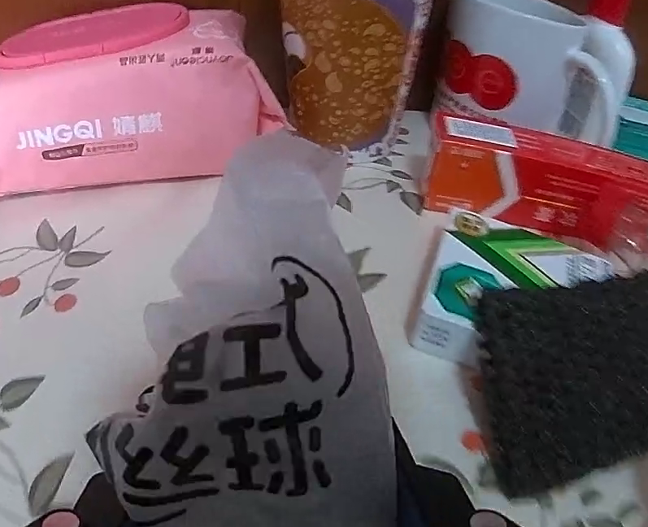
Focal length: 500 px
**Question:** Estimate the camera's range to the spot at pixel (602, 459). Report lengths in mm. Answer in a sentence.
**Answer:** The spot at pixel (602, 459) is at a depth of 129 mm.

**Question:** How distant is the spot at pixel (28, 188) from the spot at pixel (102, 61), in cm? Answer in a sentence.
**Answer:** The spot at pixel (28, 188) lies at a distance from the spot at pixel (102, 61) of about 7.9 cm.

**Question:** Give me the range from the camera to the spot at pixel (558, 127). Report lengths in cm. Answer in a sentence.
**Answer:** From the viewpoint of this photo, the spot at pixel (558, 127) is 26.2 cm away.

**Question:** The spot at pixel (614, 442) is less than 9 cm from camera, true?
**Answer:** no

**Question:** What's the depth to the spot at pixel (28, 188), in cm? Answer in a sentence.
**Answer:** Relative to the camera, the spot at pixel (28, 188) sits at a depth of 22.2 cm.

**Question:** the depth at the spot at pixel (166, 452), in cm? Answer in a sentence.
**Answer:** The range from the camera to the spot at pixel (166, 452) is 7.0 cm.

